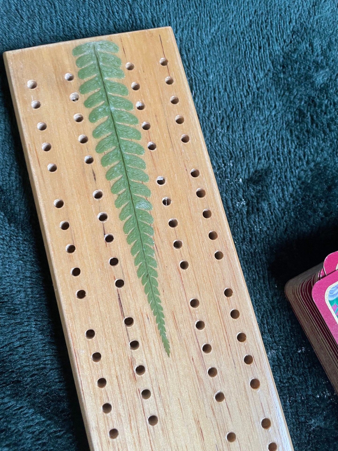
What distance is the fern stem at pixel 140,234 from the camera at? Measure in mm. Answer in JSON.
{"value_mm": 272}
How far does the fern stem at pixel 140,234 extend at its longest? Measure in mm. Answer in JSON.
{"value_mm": 130}
